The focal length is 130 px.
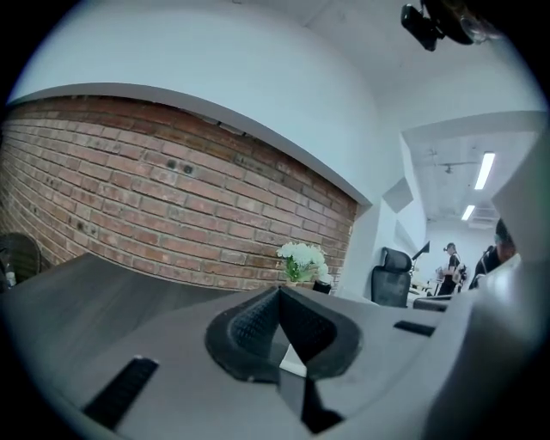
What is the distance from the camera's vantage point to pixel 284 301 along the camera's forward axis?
0.095 m

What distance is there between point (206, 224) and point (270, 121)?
46.3cm

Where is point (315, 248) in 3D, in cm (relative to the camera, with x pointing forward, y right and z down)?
(44.9, 14.1, 10.1)

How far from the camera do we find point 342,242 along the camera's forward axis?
84.2 cm

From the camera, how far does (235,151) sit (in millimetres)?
501

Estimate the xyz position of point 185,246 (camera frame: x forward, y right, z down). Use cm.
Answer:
(43.4, -35.1, 9.8)

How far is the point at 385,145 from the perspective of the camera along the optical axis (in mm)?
731

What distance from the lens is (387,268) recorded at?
68.2cm

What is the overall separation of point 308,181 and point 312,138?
0.230m

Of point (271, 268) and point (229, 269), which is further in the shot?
point (271, 268)

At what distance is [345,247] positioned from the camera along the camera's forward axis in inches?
34.02

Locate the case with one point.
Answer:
[292, 363]

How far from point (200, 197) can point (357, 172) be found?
81.8 centimetres

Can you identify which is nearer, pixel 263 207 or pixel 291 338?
pixel 291 338

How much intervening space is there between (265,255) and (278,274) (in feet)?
0.426

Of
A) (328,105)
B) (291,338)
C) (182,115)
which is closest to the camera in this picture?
(291,338)

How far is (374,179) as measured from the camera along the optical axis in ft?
2.549

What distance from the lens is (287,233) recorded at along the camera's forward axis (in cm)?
63.5
